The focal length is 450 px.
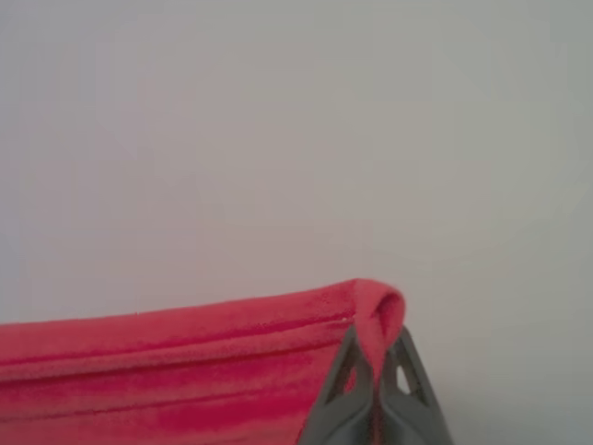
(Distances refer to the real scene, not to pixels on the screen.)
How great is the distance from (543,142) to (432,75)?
69 mm

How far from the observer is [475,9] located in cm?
21.6

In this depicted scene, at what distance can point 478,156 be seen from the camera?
0.247 meters

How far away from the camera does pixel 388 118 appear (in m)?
0.256

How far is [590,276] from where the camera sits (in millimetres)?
265

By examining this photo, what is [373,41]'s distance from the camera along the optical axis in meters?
0.238

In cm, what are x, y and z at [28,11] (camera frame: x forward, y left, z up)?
(30.5, 15.2, 12.0)

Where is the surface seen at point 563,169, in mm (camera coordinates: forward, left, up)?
(234, -145, 30)

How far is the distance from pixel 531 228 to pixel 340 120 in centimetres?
12.9

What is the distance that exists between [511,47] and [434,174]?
0.246ft

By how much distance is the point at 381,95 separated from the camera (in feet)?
0.821

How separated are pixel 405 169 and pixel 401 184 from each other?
0.011 m

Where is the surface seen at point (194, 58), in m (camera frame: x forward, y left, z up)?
(0.279, 0.054, 0.089)

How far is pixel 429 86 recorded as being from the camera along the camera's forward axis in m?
0.239

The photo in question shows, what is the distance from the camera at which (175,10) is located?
0.872ft

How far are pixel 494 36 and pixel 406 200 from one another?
0.101 m

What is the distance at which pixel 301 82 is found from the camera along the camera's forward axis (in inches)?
10.38
